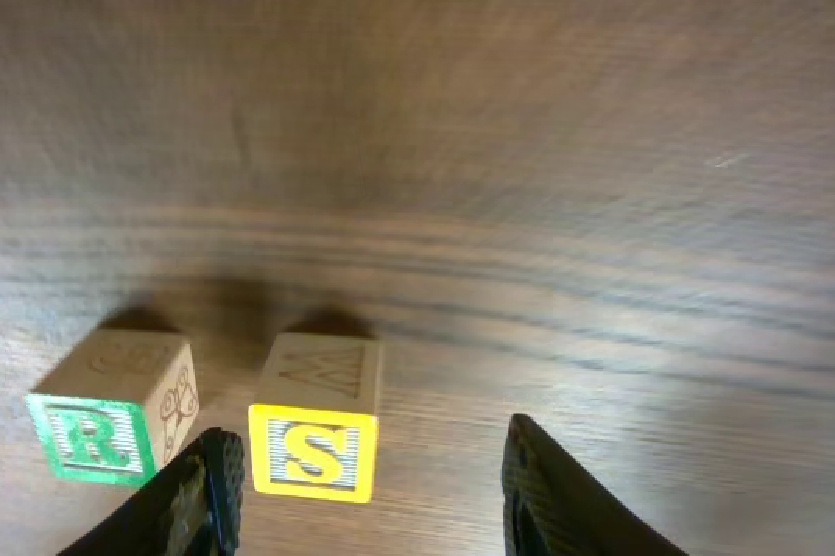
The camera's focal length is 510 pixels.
Input: For my lab report, what is the width of the cube at pixel x=112, y=405?
Output: Approximately 4.5 centimetres.
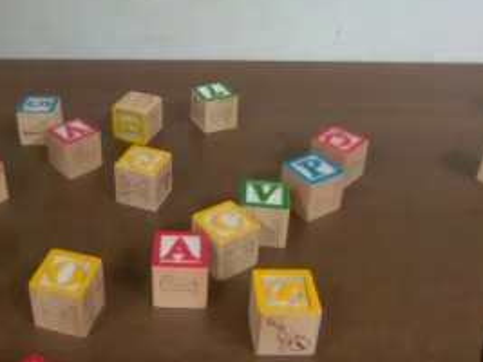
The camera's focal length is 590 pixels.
Input: For my lab report, what is the width of the small cube at pixel x=286, y=301?
Output: Approximately 3.4 centimetres.
